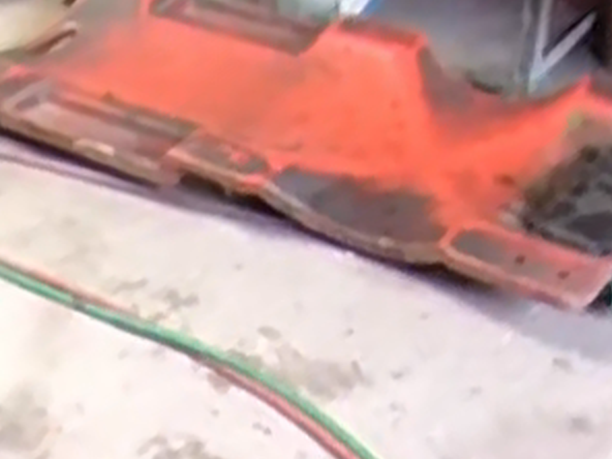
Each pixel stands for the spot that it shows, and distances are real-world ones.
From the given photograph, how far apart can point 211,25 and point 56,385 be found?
31.49 inches

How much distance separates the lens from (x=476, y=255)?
1378 millimetres

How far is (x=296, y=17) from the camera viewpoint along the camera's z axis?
70.89 inches

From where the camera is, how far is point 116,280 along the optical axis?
142.3cm

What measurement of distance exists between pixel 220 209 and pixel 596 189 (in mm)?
462

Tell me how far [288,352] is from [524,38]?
0.634 m

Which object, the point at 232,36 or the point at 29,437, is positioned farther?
the point at 232,36

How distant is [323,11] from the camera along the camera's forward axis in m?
1.756

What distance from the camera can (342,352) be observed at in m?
1.312

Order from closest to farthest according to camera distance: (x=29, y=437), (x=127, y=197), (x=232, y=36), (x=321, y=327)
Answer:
(x=29, y=437) → (x=321, y=327) → (x=127, y=197) → (x=232, y=36)

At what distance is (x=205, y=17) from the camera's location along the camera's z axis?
1.896m

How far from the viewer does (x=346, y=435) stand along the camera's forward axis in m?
1.205

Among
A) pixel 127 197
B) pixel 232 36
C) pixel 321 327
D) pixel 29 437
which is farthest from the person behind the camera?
pixel 232 36

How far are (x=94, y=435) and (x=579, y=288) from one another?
540 mm

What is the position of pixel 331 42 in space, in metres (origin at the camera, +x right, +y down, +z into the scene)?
(0.037, -0.276, 1.778)

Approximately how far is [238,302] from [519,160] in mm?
417

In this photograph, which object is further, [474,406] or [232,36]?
[232,36]

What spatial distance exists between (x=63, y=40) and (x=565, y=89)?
79.1 centimetres

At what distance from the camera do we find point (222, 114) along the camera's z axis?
1.659 m

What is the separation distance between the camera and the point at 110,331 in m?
1.353

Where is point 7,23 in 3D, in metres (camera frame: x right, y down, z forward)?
(-0.507, -0.350, 2.003)

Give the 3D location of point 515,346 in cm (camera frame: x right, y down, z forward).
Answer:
(23.1, 13.0, 133.1)

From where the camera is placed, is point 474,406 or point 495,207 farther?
point 495,207
